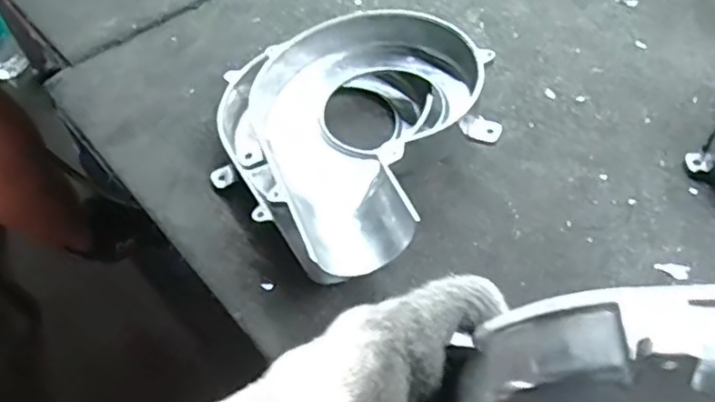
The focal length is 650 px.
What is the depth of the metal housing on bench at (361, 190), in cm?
43.5
